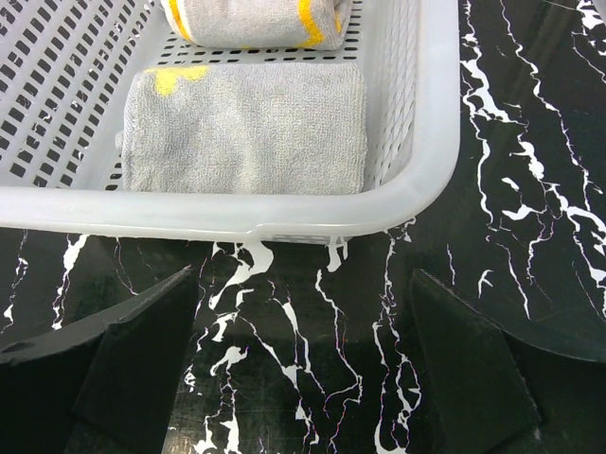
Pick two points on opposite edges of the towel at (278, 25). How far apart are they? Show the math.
Physical span ~ 13.0 cm
Edges: (170, 25), (347, 25)
Span in pixels = 347 - 170 = 177 px
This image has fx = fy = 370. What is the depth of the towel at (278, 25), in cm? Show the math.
Distance = focal length * physical span / span in pixels = 370 * 13.0 / 177 = 27.2 cm
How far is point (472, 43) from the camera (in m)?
0.278
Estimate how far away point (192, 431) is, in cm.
19.1
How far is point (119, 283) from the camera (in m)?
0.234
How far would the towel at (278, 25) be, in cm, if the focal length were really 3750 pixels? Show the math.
Distance = focal length * physical span / span in pixels = 3750 * 13.0 / 177 = 275.4 cm
